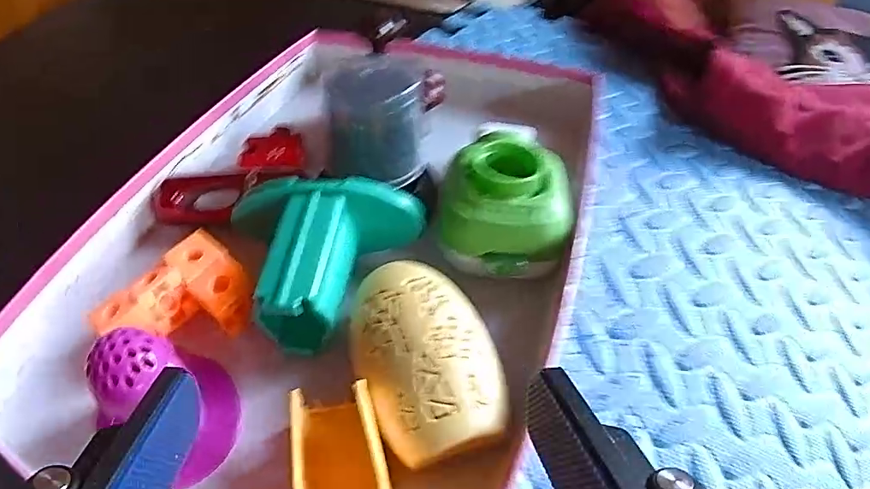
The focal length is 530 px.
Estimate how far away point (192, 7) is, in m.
0.583
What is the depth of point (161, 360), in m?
0.146
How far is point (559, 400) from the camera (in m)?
0.096
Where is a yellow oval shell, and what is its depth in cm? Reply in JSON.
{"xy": [428, 364], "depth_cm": 14.8}
